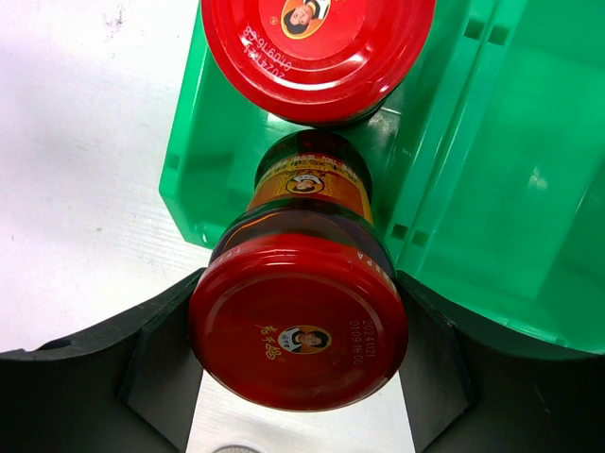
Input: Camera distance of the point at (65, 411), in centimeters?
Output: It's 5.8 centimeters away.
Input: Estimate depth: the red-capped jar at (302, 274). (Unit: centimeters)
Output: The camera is 9.8 centimeters from the red-capped jar at (302, 274).
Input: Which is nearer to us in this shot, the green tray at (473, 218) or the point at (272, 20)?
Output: The point at (272, 20) is in front.
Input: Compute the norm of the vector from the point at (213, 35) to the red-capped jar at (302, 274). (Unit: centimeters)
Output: My estimate is 7.3 centimeters.
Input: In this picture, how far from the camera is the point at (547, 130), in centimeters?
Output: It's roughly 22.1 centimeters from the lens.
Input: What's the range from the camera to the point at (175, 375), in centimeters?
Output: Somewhere near 10.4 centimeters.
